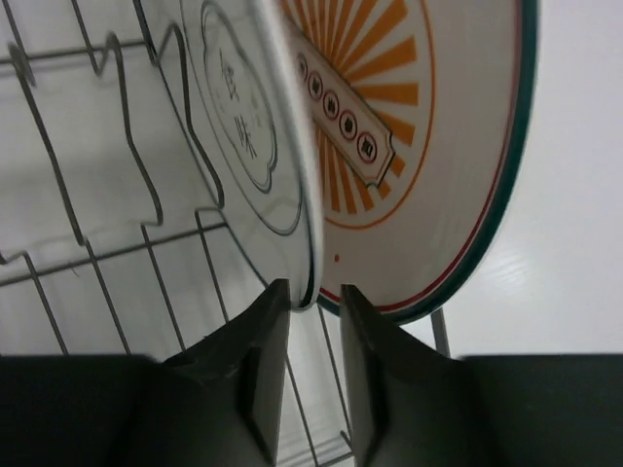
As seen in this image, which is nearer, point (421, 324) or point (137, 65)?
point (137, 65)

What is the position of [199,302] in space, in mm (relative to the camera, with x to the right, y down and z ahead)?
(-80, 43, 255)

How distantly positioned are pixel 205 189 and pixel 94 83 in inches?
3.40

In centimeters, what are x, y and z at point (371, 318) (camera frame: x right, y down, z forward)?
(1.4, 2.2, 10.5)

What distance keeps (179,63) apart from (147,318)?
0.16m

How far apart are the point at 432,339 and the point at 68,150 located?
0.952 feet

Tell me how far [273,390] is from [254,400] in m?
0.03

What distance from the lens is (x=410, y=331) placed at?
307 mm

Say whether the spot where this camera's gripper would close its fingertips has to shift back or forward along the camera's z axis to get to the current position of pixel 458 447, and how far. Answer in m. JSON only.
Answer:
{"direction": "back", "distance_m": 0.111}

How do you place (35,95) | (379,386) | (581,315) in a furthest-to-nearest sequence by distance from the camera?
(581,315) → (35,95) → (379,386)

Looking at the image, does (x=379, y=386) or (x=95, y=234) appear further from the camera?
(x=95, y=234)

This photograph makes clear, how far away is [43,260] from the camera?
0.738 ft

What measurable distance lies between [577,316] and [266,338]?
0.38 metres

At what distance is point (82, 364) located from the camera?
0.111 ft

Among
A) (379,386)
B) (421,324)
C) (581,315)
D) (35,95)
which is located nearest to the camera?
(379,386)

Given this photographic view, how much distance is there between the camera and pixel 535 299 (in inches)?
13.42

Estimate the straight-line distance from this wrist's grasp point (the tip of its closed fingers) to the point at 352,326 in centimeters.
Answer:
4.8

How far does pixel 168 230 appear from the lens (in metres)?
0.24

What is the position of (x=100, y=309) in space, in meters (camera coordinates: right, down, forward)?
(-0.137, 0.045, 0.239)

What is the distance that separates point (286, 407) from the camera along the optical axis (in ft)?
0.93

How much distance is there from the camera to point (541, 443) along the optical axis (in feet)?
0.10

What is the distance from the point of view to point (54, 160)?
0.721 ft

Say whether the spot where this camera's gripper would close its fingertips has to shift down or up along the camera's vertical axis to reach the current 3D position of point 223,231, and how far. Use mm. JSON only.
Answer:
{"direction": "up", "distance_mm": 26}

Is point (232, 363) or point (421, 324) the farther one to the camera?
point (421, 324)

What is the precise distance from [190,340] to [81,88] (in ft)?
0.55

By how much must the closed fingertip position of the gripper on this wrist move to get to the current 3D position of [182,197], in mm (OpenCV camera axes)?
(-84, -48, 94)

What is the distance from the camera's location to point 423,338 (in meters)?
0.31
